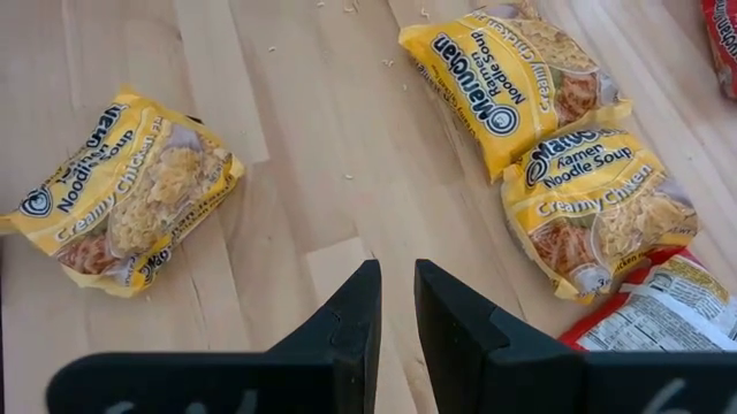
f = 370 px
What is the distance between the camera and the spot at pixel 357,213? I need it in inches. 10.9 inches
What distance separates the spot at pixel 202,131 from the camera? I need it in inches. 10.1 inches
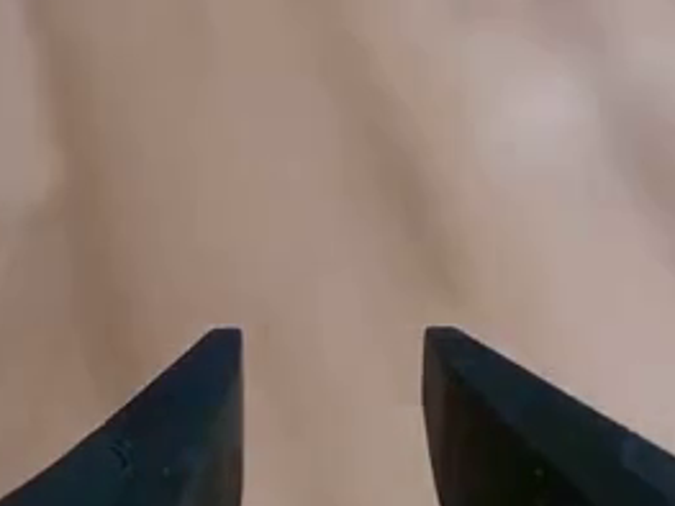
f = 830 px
What is the distance between the camera and the spot at pixel 42,412? I need it in inches. 9.4 inches
What distance separates the spot at pixel 255,476 from the camera? I need it in inches. 9.9 inches
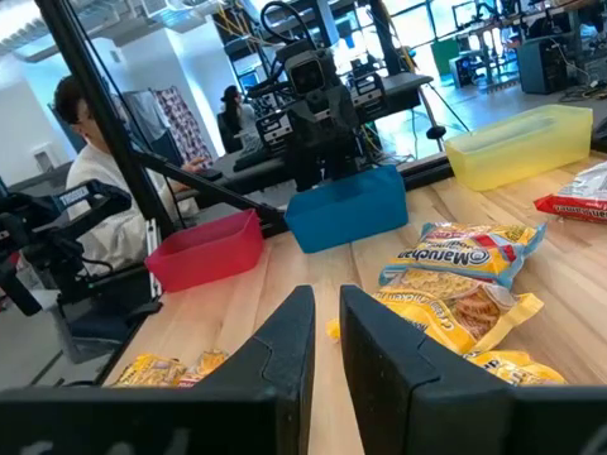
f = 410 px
What is the distance between the camera and the spot at pixel 478,81? I need it in inches. 180.1 inches
What distance separates the spot at pixel 5,23 from the camera? I need it in inches. 149.7 inches
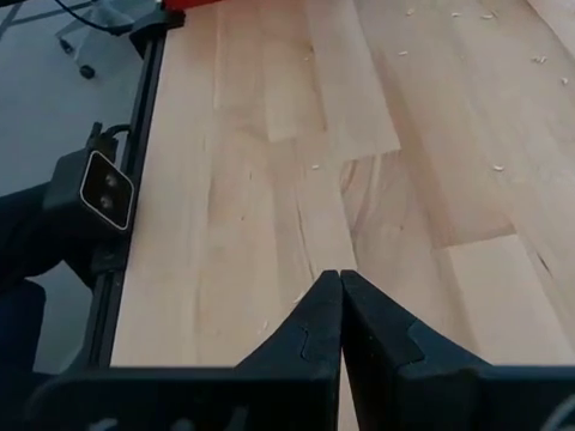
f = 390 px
What is the distance between the camera and the spot at pixel 67,176? I need it in inches. 9.6 inches
What distance separates the spot at pixel 285,141 from the camera? I need it in inches. 11.5 inches
